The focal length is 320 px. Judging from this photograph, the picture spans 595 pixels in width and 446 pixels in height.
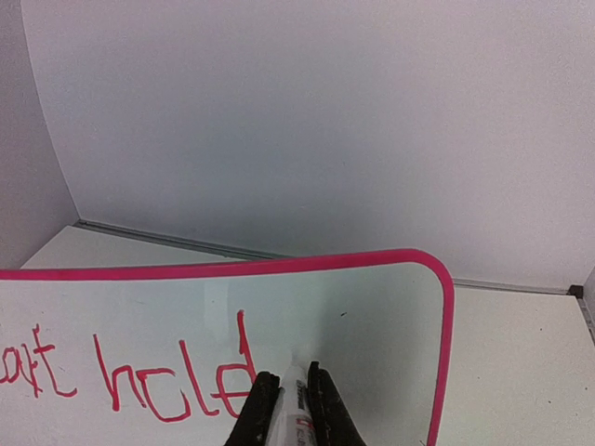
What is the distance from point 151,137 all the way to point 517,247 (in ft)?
2.138

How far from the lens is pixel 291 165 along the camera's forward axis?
47.6cm

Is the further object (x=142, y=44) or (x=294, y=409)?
(x=142, y=44)

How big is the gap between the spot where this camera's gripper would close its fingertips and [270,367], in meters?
0.049

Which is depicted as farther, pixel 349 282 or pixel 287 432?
pixel 349 282

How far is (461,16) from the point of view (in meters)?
0.286

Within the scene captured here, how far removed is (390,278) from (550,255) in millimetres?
483

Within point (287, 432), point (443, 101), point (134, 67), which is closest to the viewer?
point (287, 432)

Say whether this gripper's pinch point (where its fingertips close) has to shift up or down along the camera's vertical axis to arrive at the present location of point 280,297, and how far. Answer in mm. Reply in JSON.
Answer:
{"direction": "up", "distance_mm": 19}

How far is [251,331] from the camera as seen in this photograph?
0.451ft

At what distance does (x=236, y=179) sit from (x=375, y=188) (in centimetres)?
22.3

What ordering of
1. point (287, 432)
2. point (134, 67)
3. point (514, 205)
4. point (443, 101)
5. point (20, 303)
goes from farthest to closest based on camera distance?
point (134, 67) > point (514, 205) > point (443, 101) > point (20, 303) > point (287, 432)

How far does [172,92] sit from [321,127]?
245 millimetres

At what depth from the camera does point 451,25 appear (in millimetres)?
298

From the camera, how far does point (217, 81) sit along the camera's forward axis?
429 mm

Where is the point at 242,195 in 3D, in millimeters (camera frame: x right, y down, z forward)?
(-81, -46, 534)

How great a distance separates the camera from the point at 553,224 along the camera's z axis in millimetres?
387

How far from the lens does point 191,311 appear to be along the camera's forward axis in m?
0.136

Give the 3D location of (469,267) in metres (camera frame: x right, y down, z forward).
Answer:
(0.301, 0.074, 0.481)

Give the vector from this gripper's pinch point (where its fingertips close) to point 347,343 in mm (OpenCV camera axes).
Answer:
(24, 4, 44)

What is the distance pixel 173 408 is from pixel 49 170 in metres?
0.744

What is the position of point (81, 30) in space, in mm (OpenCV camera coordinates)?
(-383, -354, 426)

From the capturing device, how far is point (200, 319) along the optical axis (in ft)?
0.449

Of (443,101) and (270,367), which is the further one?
(443,101)

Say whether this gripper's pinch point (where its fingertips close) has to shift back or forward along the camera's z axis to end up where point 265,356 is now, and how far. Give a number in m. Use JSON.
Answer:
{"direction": "forward", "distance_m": 0.044}

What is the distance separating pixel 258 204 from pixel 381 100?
0.862 ft

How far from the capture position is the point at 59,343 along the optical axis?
13.7cm
